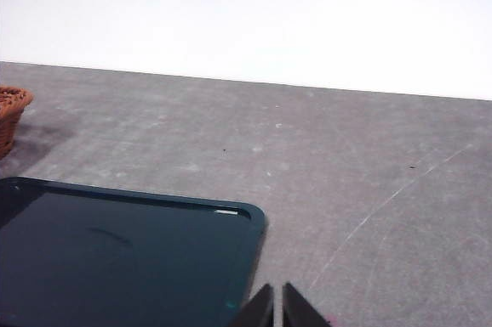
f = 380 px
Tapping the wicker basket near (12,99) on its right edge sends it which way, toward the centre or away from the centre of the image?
away from the centre

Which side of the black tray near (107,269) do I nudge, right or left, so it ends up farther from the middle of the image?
right

